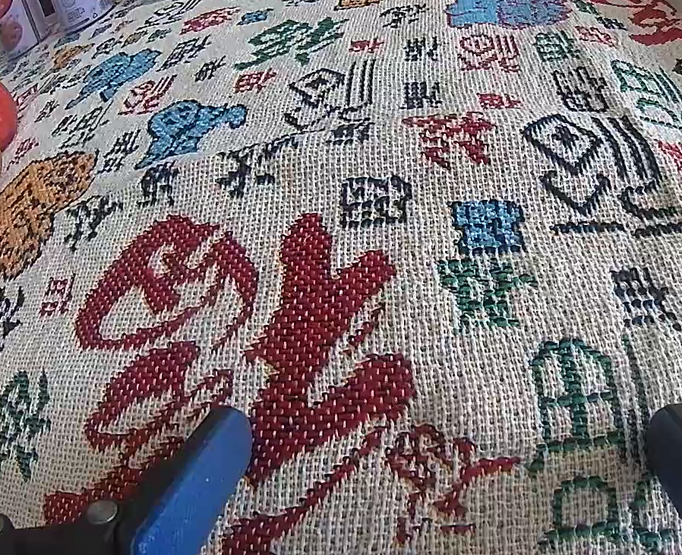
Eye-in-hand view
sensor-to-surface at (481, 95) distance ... 0.183 m
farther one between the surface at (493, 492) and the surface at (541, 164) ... The surface at (541, 164)
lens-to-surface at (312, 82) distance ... 0.209 m
